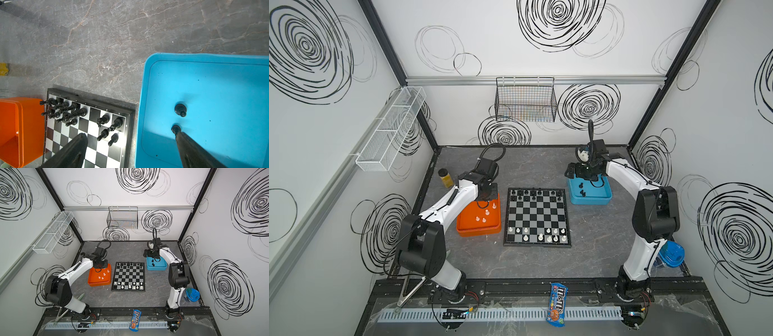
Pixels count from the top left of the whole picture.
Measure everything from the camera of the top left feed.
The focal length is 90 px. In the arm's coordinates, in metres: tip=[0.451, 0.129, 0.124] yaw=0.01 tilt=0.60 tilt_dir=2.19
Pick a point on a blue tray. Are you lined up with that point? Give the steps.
Blue tray: at (218, 87)
Going straight down, the gripper lands at: (149, 110)
Error right in the picture ~ 0.114 m
Error up in the picture ~ 0.046 m
Picture right, in the arm's axes = (cos(yaw), sin(yaw)) = (cos(0.01), sin(0.01)) = (1.000, 0.010)
Picture up, in the arm's axes = (-sin(yaw), cos(yaw)) = (-0.010, 1.000)
Move = error right * picture right + error up * picture up = 0.114 * (1.000, 0.010) + 0.046 * (-0.010, 1.000) = (0.114, 0.047) m
Goal = tip + move = (0.451, 0.129) + (0.114, 0.047) = (0.565, 0.176) m
Length of the move = sqrt(0.114**2 + 0.047**2) = 0.123 m
Lined up (within 0.02 m)? 0.123 >= 0.02, so no
